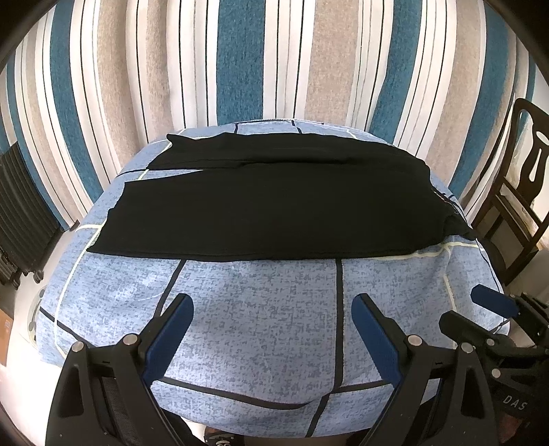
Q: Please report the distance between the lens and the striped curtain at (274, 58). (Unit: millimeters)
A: about 419 mm
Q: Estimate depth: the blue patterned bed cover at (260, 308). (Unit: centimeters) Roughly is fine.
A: about 16 cm
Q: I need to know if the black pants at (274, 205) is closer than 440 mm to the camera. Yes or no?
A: yes
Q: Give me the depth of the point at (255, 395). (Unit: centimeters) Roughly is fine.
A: about 11 cm
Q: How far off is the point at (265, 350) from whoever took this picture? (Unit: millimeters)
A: about 135 mm
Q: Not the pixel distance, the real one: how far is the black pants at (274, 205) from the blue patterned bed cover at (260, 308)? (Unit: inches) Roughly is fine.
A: about 5 in
